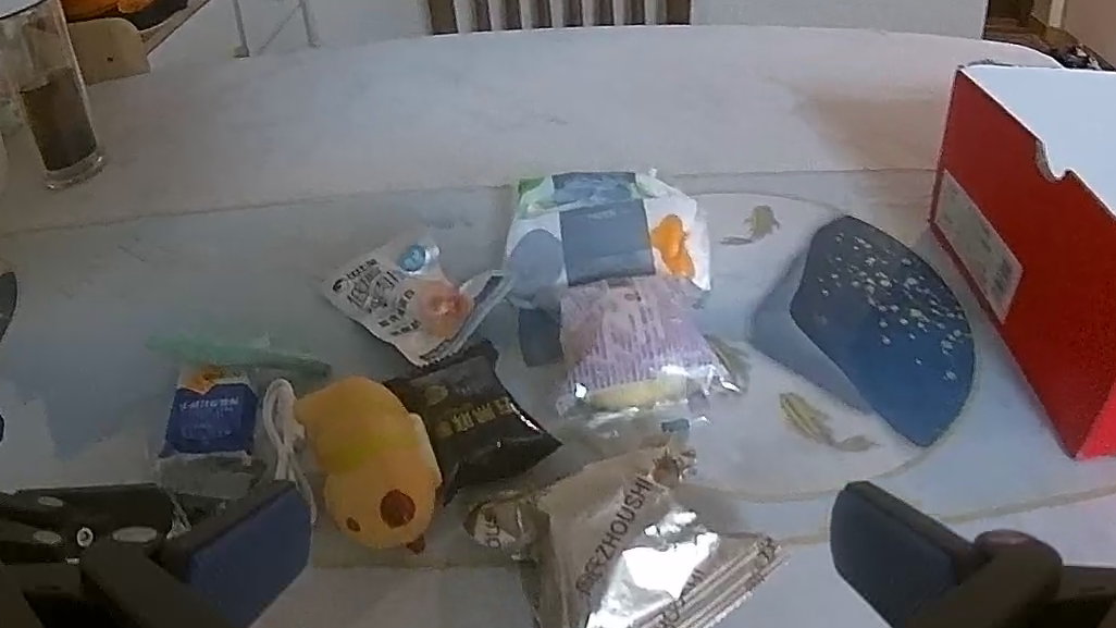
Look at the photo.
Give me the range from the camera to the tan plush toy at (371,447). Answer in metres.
0.307 metres
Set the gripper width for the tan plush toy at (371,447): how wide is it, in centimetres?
4.5 centimetres
